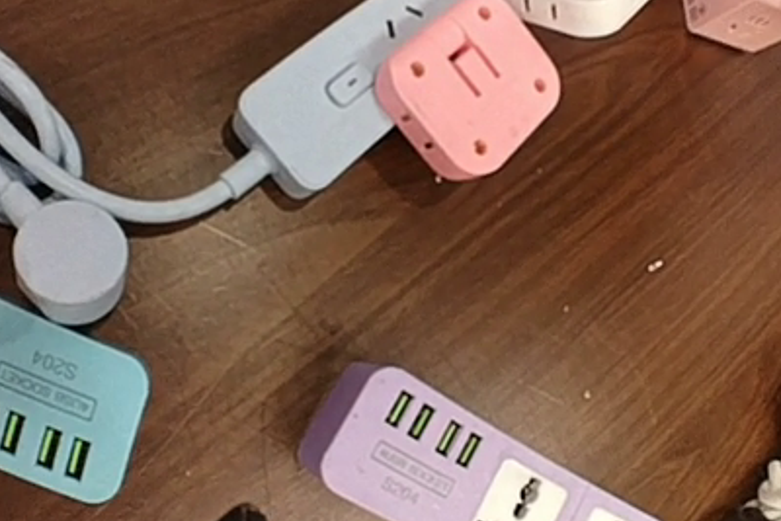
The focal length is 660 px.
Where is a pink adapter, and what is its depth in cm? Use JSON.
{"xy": [469, 88], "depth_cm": 23.6}
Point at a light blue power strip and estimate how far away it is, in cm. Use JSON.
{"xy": [45, 402], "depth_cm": 15.8}
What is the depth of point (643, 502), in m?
0.296
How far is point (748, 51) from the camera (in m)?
0.404
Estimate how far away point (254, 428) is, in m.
0.216
